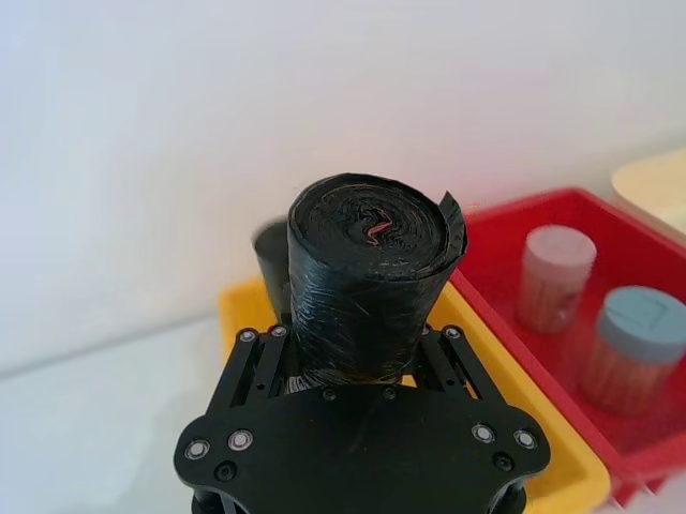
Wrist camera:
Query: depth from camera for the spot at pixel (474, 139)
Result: It's about 42 cm away.
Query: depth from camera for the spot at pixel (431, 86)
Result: It's about 37 cm away.
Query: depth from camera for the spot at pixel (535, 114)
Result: It's about 43 cm away.
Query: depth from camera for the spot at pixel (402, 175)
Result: It's about 41 cm away.
